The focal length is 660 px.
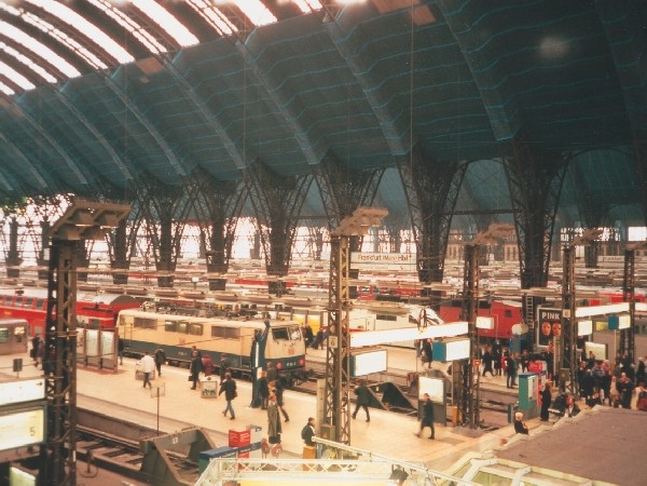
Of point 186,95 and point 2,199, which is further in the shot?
point 2,199

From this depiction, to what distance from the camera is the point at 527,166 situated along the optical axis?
29.3 meters

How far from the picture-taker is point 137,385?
931 inches

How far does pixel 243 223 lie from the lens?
2982 inches

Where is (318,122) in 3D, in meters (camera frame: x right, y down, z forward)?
(-0.25, -6.16, 34.00)

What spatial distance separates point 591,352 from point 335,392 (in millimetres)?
13750

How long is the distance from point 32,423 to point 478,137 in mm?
24307

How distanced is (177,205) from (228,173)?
21.8 feet

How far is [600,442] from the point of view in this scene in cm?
1033

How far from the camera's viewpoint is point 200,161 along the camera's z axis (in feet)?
137

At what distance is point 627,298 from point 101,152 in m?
35.8

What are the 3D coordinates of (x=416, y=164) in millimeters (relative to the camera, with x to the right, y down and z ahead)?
(4552, -3815, 32406)

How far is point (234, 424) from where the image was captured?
18.4 metres

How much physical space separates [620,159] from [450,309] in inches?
728

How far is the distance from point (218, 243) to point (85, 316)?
13.0 m

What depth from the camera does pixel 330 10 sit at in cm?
2677

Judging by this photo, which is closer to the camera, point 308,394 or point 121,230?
point 308,394

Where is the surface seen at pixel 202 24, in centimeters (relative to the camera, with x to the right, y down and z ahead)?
(-581, -1047, 3183)

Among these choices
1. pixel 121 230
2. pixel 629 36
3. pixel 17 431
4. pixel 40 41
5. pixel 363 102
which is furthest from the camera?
pixel 121 230

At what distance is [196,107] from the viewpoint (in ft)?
120

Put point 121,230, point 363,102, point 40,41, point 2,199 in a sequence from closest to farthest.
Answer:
point 363,102 → point 40,41 → point 121,230 → point 2,199

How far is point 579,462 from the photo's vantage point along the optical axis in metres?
9.06
